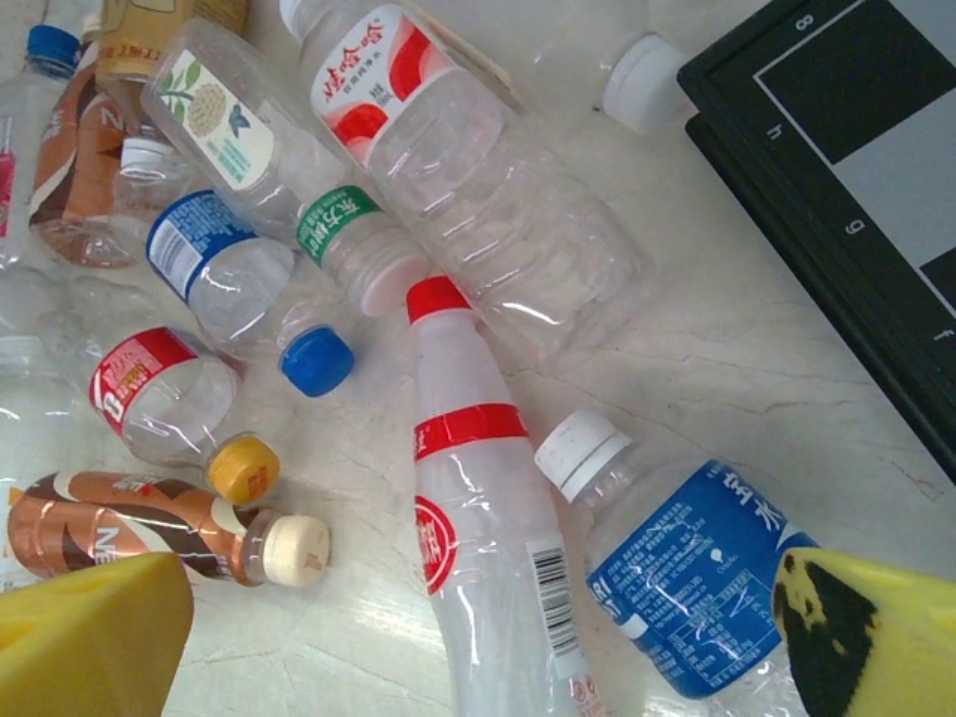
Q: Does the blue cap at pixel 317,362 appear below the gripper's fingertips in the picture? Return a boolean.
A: False.
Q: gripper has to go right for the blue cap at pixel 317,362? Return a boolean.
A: False
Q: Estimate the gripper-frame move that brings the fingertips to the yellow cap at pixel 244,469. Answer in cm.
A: Move 10.6 centimetres left, 9.0 centimetres down and 14.9 centimetres forward.
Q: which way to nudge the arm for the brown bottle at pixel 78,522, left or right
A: Left, as far as I can tell.
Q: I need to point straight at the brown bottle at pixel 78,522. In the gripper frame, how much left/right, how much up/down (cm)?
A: Move 19.3 centimetres left and 12.2 centimetres down.
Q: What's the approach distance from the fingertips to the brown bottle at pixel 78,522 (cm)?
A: Roughly 15.0 centimetres ahead of the tips.
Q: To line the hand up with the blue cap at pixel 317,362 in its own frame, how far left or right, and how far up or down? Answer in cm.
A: To line the gripper up with the blue cap at pixel 317,362 in its own frame, it should move 7.2 centimetres left and 4.5 centimetres down.
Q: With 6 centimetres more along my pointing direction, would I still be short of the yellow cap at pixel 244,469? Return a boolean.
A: True
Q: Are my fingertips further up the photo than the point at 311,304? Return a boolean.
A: False.
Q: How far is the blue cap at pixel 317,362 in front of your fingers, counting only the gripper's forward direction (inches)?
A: The blue cap at pixel 317,362 is 6.6 inches ahead.
